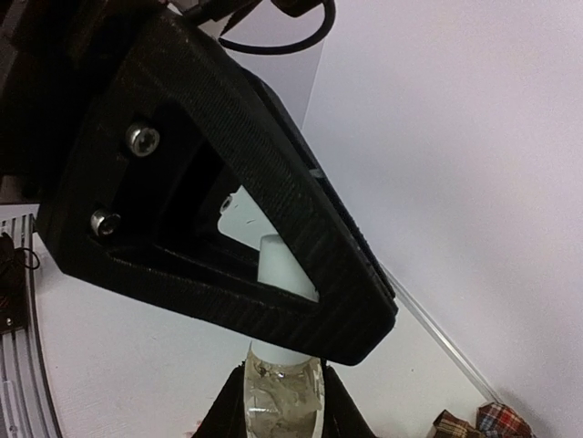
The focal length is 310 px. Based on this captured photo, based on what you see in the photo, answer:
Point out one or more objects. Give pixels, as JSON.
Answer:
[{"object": "small clear bottle", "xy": [283, 401]}]

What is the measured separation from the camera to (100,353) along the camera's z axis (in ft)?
1.427

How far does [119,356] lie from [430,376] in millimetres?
575

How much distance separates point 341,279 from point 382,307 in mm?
11

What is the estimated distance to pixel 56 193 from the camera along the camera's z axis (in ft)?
0.201

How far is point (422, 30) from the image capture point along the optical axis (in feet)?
1.637

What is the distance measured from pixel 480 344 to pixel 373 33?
71.4cm

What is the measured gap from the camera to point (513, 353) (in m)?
0.478

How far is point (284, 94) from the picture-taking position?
777mm

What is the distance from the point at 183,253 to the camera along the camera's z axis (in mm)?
76

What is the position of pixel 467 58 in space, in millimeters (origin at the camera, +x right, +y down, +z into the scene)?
(327, -287, 445)

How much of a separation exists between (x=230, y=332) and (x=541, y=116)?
0.645 meters

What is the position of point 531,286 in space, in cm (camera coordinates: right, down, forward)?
(44.6, 12.0, 43.7)

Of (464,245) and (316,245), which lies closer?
(316,245)

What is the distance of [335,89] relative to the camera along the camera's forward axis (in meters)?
0.741

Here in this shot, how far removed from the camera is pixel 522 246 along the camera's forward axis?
0.444 meters

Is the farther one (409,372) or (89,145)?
(409,372)

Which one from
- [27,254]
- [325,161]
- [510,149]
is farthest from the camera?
[325,161]
